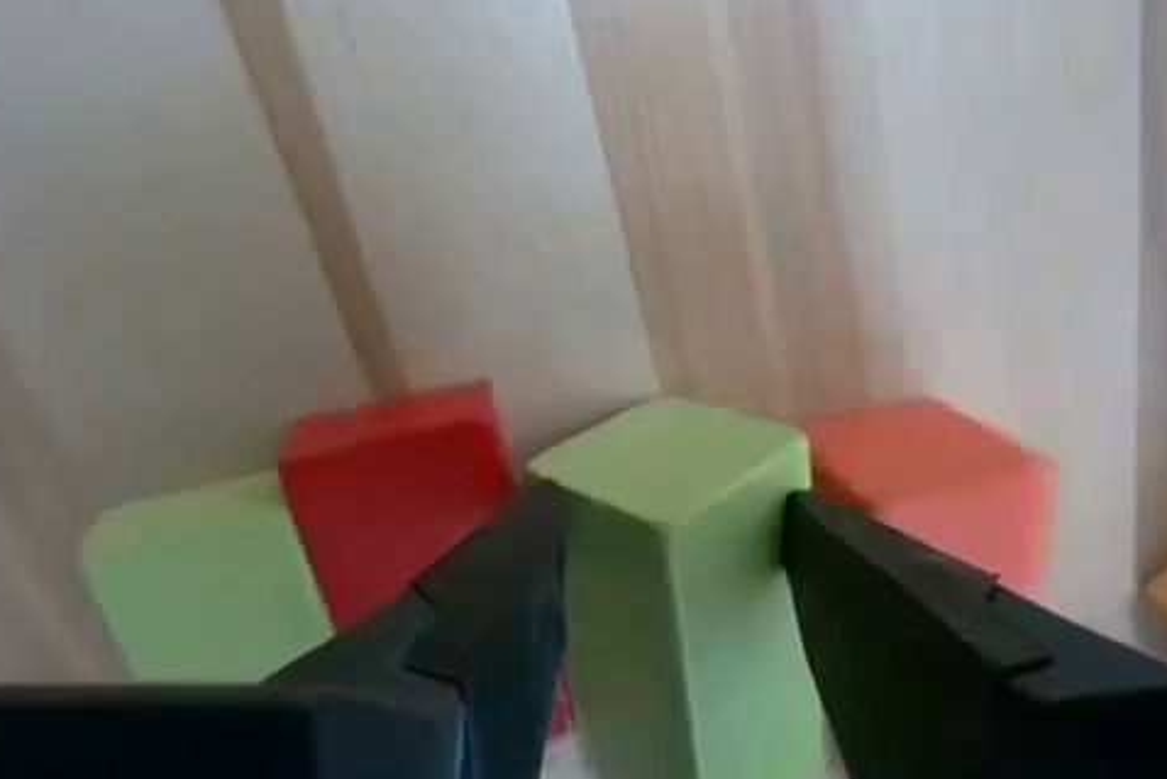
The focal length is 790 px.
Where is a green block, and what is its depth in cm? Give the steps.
Position in the image: (191, 553)
Edge pixels: (109, 622), (302, 552)
Size in the image = √((302 - 109)² + (622 - 552)²) = 205 px
Actual size ≈ 3.0 cm
Depth = focal length × actual size / size in the image = 790 × 3.0 / 205 = 11.6 cm
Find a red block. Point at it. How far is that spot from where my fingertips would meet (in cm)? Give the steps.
Where the fingertips would meet: at (679, 517), depth ≈ 10.9 cm
Red block: at (399, 477), depth ≈ 10.6 cm
Forward = object depth - fingertip depth = 10.6 - 10.9 = -0.3 cm
Right of the fingertips ≈ -3.8 cm
Down from the fingertips ≈ -0.6 cm
Distance = √(forward² + right² + down²) = √((-0.3)² + (-3.8)² + (-0.6)²) = 3.9 cm
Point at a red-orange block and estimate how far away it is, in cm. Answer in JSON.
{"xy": [914, 462], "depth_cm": 11.5}
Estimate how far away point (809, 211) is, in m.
0.117
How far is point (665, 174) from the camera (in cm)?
11.2
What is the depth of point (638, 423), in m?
0.115
